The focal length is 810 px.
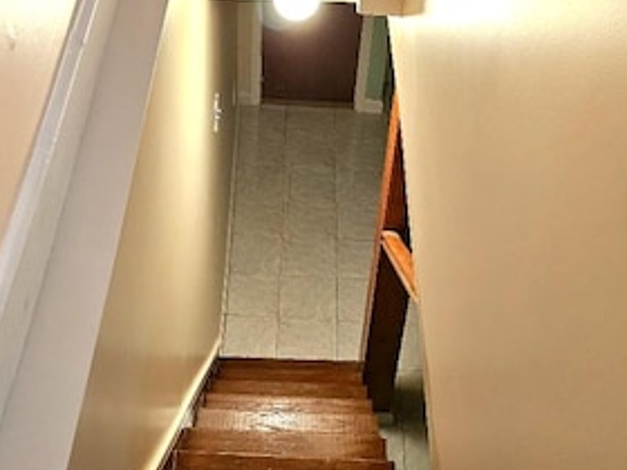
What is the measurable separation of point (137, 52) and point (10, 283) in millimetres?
836

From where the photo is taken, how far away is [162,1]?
6.45 ft

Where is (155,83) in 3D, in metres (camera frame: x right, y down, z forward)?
(-0.38, -0.36, 1.98)

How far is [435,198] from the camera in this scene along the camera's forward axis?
1.87 m

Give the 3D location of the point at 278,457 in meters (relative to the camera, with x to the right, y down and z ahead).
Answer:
(-0.12, 0.80, 2.81)

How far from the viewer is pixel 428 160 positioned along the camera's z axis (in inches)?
77.1

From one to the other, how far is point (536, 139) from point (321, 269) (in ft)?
11.5

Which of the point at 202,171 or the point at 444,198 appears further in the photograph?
the point at 202,171

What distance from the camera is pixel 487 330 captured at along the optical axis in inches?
51.4

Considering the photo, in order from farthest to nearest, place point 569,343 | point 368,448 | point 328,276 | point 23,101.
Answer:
point 328,276 → point 368,448 → point 23,101 → point 569,343

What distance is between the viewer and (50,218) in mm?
1357

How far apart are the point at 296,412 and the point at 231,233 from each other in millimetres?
1577

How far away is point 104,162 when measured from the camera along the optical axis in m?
1.55

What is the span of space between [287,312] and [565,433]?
139 inches

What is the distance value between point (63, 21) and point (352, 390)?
2.60m

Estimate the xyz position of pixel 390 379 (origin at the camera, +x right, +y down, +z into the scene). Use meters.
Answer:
(0.35, 0.66, 3.61)

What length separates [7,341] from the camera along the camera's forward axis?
1142 mm

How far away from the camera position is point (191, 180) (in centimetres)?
286

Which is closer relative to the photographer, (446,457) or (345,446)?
(446,457)

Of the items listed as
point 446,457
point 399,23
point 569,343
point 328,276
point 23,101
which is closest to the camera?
point 569,343

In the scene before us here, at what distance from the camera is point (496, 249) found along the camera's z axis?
4.15ft

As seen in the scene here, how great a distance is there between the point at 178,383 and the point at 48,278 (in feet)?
4.61

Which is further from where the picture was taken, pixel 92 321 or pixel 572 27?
pixel 92 321
